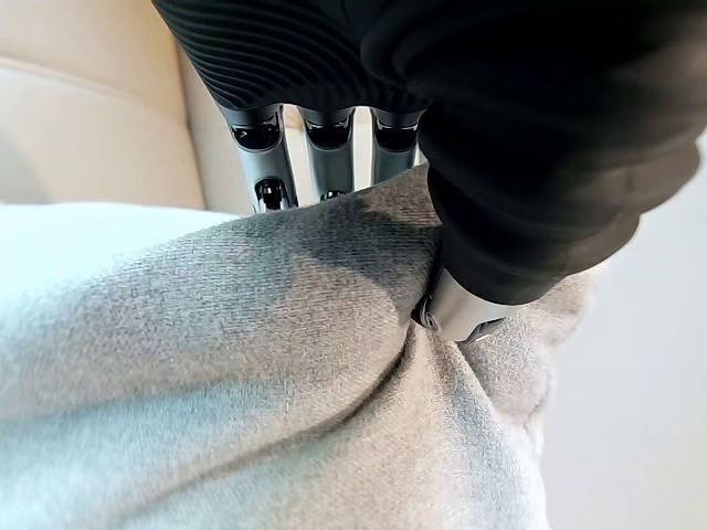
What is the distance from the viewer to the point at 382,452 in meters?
0.087

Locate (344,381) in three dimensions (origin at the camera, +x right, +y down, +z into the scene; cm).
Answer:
(-0.4, 2.2, 8.0)

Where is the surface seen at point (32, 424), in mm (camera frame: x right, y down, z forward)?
(-82, 35, 86)

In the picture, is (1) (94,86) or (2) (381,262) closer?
(2) (381,262)

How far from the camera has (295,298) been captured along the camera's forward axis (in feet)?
0.237

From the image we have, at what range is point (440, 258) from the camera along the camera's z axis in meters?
0.079

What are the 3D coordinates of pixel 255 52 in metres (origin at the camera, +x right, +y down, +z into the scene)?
(-0.021, -0.047, 0.069)

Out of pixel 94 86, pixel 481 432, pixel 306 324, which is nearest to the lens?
pixel 306 324

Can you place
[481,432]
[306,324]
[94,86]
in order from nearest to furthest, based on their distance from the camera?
1. [306,324]
2. [481,432]
3. [94,86]

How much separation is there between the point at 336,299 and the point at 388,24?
0.158 ft

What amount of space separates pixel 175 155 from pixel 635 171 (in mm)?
548

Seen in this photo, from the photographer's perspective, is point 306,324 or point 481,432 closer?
point 306,324

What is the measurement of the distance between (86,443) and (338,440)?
0.062 m

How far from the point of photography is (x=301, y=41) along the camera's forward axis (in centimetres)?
6.5

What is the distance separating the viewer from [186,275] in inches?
2.90

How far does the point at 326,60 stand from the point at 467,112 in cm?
3.5

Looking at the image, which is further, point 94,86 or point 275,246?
point 94,86

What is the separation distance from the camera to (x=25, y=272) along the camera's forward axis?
0.280 feet

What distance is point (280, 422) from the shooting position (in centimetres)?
7.7

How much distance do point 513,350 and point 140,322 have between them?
4.14 inches

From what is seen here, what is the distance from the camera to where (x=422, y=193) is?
0.259ft

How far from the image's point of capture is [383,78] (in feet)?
0.204

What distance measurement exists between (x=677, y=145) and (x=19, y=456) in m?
0.148
